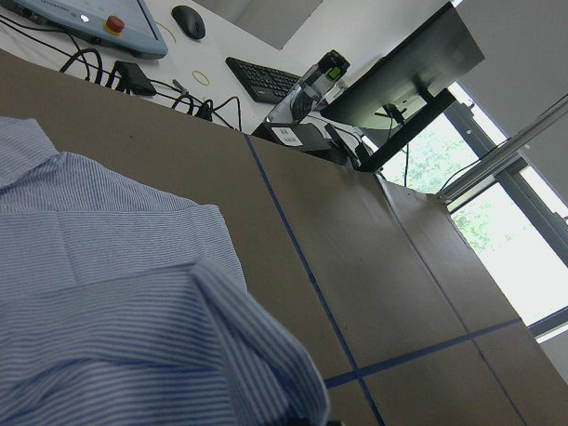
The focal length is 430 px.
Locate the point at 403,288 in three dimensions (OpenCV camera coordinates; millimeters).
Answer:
(205, 130, 739)

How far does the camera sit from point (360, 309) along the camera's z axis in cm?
60.2

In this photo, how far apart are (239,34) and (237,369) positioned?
1278 millimetres

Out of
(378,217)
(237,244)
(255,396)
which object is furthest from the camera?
(378,217)

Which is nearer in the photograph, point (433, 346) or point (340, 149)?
point (433, 346)

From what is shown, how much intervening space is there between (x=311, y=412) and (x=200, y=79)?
883mm

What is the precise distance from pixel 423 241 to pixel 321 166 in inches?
12.47

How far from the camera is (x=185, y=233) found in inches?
17.97

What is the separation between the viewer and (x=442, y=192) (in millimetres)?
1270

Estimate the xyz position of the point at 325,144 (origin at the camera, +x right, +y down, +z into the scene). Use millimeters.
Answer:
(99, -162, 1027)

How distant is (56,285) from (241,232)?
0.23m

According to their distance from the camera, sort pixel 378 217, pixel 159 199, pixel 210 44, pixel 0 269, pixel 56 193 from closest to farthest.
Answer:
1. pixel 0 269
2. pixel 56 193
3. pixel 159 199
4. pixel 378 217
5. pixel 210 44

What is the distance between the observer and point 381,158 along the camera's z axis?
3.656ft

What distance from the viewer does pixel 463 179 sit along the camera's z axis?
1.23 meters

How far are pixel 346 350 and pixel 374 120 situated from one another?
2.300ft

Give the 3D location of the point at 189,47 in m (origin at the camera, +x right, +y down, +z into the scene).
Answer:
(-0.221, -0.386, 1.012)

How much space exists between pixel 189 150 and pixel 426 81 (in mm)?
698

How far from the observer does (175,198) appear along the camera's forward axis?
1.581 feet

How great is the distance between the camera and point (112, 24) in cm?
75.4

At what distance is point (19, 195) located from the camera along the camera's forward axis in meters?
0.35

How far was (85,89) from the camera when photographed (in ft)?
1.62

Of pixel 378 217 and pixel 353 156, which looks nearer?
pixel 378 217
